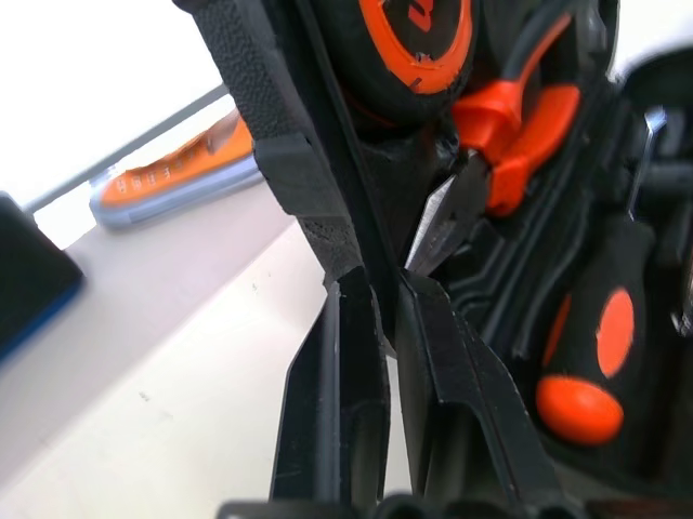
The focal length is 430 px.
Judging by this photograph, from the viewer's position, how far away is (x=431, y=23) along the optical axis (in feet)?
0.305

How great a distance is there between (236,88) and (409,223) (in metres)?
0.052

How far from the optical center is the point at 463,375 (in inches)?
2.50

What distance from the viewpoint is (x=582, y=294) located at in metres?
0.141

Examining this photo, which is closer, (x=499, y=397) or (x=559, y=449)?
(x=499, y=397)

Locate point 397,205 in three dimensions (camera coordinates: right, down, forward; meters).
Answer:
(0.012, -0.013, 0.101)

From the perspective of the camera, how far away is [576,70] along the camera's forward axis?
0.173m

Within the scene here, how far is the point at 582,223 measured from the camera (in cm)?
15.8

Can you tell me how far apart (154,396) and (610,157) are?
24.0cm

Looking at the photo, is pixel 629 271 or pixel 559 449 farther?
pixel 629 271

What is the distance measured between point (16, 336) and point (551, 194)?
0.398m

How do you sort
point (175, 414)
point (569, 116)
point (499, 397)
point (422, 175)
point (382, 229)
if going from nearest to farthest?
point (499, 397) → point (382, 229) → point (422, 175) → point (569, 116) → point (175, 414)

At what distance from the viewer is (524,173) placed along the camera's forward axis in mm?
151

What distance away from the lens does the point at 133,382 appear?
9.33 inches

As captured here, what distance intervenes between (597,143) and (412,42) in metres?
0.125

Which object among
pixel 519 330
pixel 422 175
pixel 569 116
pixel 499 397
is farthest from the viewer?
pixel 569 116

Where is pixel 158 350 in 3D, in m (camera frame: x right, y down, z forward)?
(-0.111, 0.052, 0.251)

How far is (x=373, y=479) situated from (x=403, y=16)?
0.277 ft

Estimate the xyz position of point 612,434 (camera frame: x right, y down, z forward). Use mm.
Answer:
(71, 46, 113)

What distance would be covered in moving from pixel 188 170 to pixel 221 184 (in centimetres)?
3.7

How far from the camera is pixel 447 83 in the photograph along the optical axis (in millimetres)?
102

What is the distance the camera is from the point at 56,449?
0.715 feet

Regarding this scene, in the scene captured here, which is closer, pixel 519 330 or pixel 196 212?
pixel 519 330
